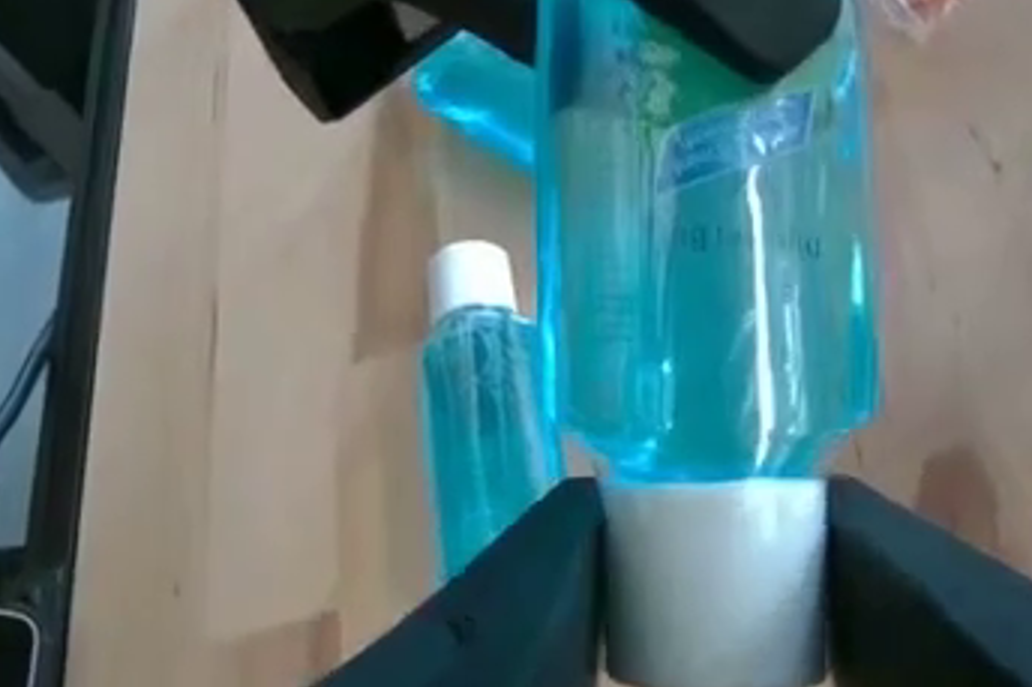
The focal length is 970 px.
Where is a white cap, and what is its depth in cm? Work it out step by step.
Position in the image: (718, 544)
Edge pixels: (606, 589), (819, 585)
Apparent span = √((819 - 606)² + (589 - 585)²) = 213 px
Actual span ≈ 1.9 cm
Depth = focal length × actual span / apparent span = 970 × 1.9 / 213 = 8.7 cm
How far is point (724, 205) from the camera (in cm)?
8.7
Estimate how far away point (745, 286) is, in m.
0.086
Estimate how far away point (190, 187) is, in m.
0.338
